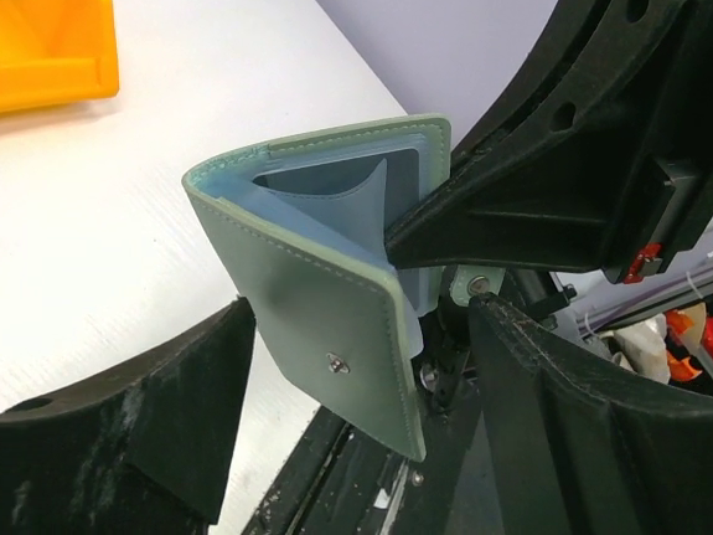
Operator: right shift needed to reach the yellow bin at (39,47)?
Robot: No
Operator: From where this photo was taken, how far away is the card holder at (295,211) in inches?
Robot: Relative to the camera, the card holder sits at a depth of 6.0 inches.
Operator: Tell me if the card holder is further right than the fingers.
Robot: No
